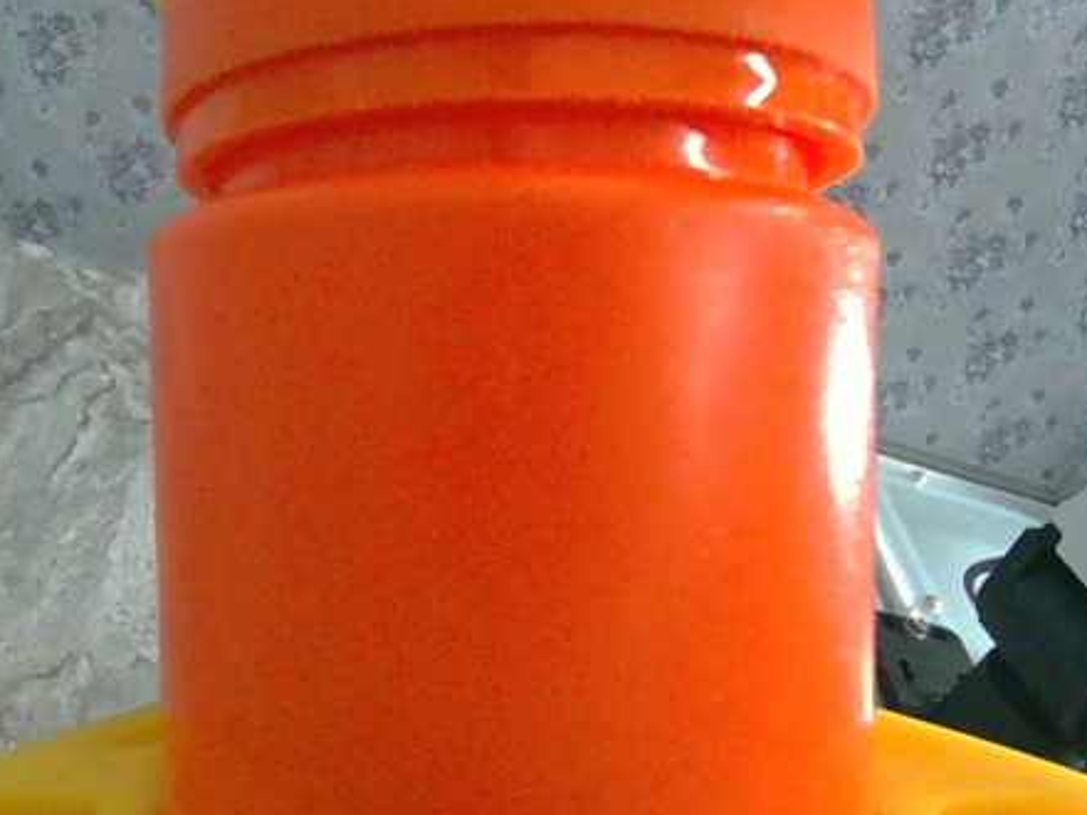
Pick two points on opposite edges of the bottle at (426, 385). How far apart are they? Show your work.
Physical span ≈ 4.5 cm
Edges: (154, 385), (875, 385)
Apparent span = 875 - 154 = 721 px
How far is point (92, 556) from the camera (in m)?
0.42
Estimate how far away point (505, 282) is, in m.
0.05
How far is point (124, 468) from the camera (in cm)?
47.3
